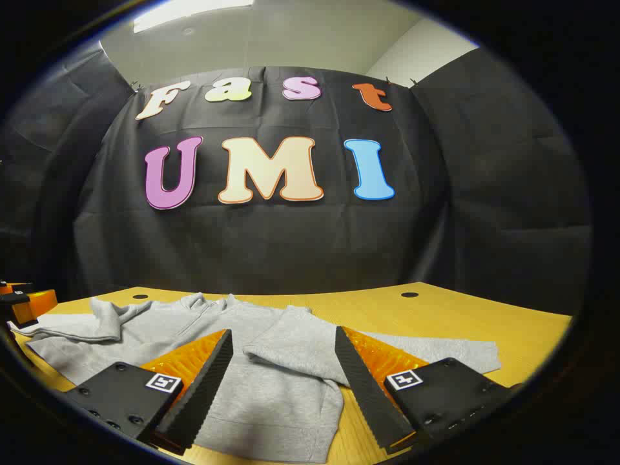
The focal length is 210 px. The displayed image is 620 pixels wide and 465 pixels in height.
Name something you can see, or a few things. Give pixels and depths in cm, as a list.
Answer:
- yellow table [452, 316]: 35.5 cm
- garment [258, 394]: 15.3 cm

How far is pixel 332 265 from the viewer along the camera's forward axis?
2.346 ft

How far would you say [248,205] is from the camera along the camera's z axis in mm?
677

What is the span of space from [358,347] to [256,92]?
106.0 cm

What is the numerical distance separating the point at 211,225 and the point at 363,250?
0.550 metres

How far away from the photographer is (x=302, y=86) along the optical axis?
0.783m

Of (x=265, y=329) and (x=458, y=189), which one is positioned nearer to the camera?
(x=265, y=329)

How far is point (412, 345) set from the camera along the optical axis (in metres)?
0.241

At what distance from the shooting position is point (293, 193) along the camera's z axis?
710 millimetres

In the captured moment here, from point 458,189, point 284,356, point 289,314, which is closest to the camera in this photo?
point 284,356

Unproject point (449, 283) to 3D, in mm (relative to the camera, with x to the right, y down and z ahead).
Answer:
(688, 269, 806)

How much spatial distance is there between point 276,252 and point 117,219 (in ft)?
2.265

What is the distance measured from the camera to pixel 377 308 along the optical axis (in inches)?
19.32

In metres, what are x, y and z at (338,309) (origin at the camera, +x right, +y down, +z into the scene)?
(0.077, 0.224, 0.499)

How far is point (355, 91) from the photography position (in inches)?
32.60

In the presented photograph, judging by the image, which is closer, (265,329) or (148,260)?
(265,329)

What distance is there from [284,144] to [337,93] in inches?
19.21

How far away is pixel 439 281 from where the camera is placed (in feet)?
2.605
